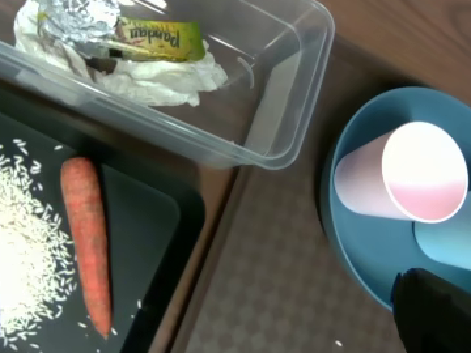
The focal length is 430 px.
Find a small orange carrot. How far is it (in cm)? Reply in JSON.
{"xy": [80, 182], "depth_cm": 30.9}
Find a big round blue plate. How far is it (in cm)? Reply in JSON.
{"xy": [374, 241], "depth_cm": 38.8}
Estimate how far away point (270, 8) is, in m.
0.326
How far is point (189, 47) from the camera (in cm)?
33.2
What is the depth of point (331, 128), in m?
0.403
